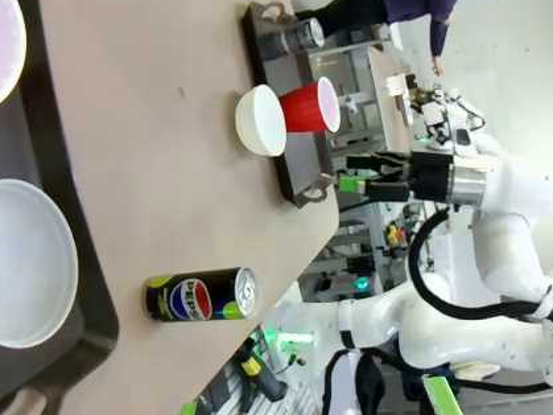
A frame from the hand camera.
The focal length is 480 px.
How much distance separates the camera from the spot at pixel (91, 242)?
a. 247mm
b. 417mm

b. 417mm

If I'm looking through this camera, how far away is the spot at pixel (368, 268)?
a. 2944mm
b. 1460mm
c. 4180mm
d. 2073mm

a. 2944mm

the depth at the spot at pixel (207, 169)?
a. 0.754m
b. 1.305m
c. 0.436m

a. 0.754m

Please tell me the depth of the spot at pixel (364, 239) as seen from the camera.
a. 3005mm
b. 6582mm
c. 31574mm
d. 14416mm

a. 3005mm

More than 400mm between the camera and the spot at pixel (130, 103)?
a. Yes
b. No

a. Yes

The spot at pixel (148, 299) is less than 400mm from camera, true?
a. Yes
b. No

b. No

